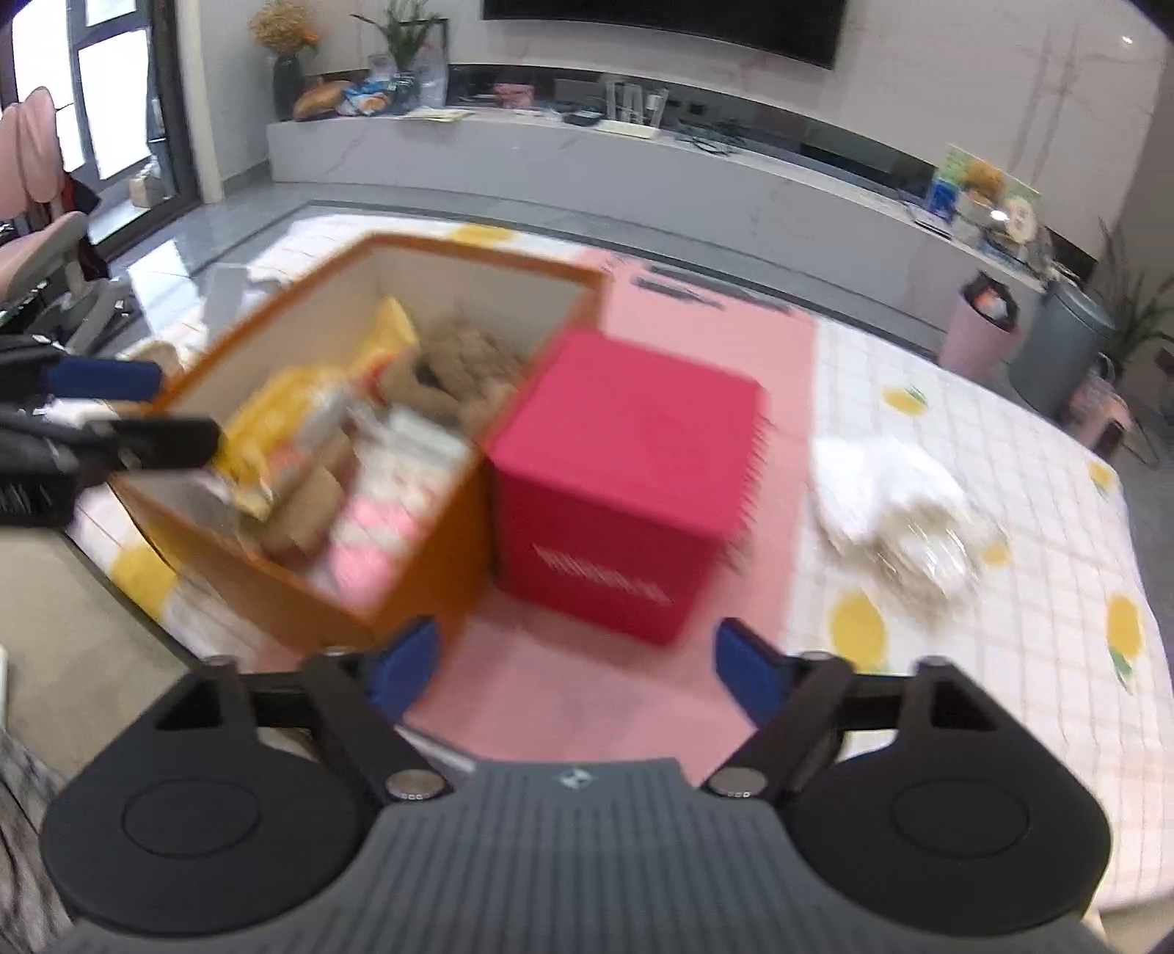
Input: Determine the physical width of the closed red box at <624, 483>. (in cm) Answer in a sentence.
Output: The physical width of the closed red box at <624, 483> comes out to 11.7 cm.
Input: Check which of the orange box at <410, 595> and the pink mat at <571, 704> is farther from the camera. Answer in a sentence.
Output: When the orange box at <410, 595> and the pink mat at <571, 704> are compared by camera distance, the farther is the pink mat.
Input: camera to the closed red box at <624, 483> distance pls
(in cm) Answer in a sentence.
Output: The range from the camera to the closed red box at <624, 483> is 23.8 cm.
